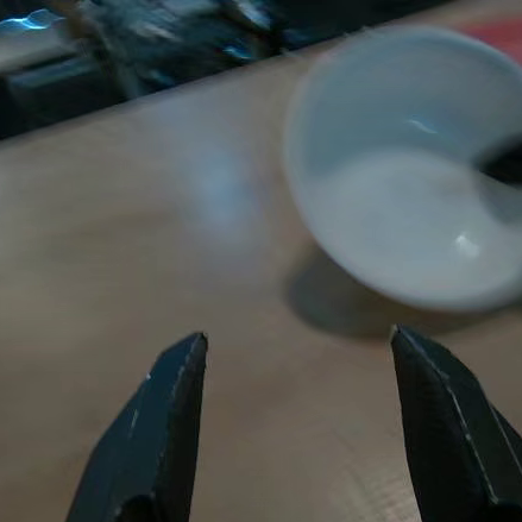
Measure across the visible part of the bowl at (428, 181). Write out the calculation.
Real span: about 14.1 cm
Edges: (428, 26), (428, 308)
Span in the image = 308 - 26 = 282 px
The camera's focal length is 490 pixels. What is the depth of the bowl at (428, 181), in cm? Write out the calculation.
Distance from the camera = focal length * real span / span in the image = 490 * 14.1 / 282 = 24.5 cm
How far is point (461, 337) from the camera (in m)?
0.229
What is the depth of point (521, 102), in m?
0.241
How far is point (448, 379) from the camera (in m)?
0.080
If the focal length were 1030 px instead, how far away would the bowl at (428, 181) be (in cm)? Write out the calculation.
Distance from the camera = focal length * real span / span in the image = 1030 * 14.1 / 282 = 51.5 cm
